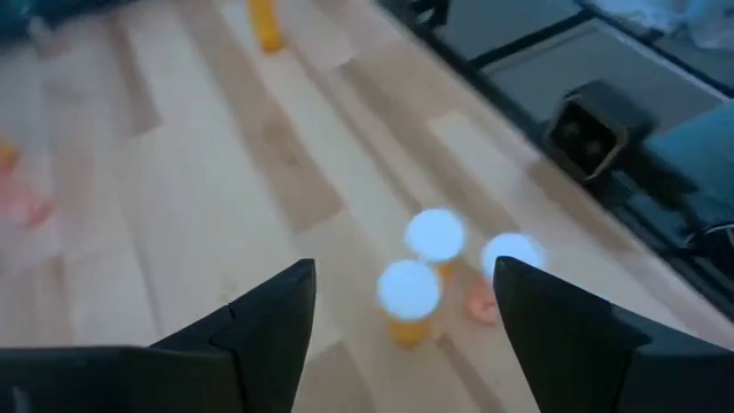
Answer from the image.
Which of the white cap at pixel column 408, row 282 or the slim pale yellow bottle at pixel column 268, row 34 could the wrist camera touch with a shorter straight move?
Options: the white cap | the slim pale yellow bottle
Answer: the white cap
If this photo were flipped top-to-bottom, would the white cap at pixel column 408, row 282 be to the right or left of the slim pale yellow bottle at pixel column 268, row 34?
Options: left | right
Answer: right
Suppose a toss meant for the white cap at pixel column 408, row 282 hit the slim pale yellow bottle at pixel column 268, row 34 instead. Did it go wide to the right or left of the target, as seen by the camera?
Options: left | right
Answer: left
